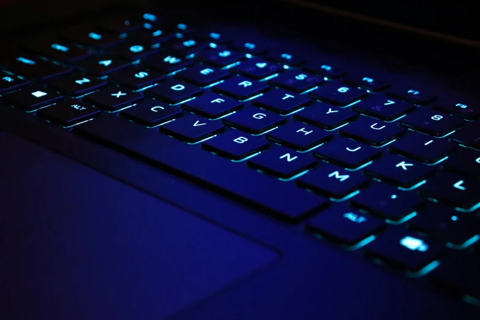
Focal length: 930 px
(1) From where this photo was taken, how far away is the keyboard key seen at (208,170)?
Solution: around 294 millimeters
